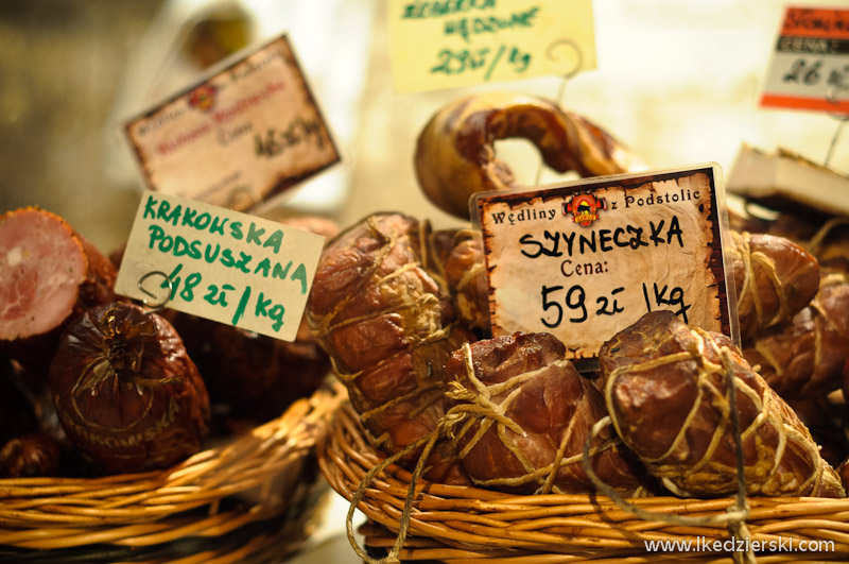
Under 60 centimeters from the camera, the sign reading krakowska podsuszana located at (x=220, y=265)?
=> Yes
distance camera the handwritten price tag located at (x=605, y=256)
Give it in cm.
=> Relative to the camera, the handwritten price tag located at (x=605, y=256) sits at a depth of 40.1 centimeters.
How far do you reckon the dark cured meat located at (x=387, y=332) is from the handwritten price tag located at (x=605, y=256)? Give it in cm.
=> Measured point to point, the dark cured meat located at (x=387, y=332) and the handwritten price tag located at (x=605, y=256) are 10.5 centimeters apart.
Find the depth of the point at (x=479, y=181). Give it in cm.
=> The distance from the camera to the point at (x=479, y=181) is 46.9 centimeters.
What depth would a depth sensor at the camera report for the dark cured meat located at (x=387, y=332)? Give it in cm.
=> The estimated depth of the dark cured meat located at (x=387, y=332) from the camera is 40.7 centimeters.
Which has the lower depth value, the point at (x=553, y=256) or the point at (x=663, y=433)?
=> Looking at the point at (x=553, y=256) and the point at (x=663, y=433), the camera sits closer to the point at (x=663, y=433).
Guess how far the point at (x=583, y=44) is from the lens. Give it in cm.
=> The distance between the lens and the point at (x=583, y=44) is 50.2 centimeters.
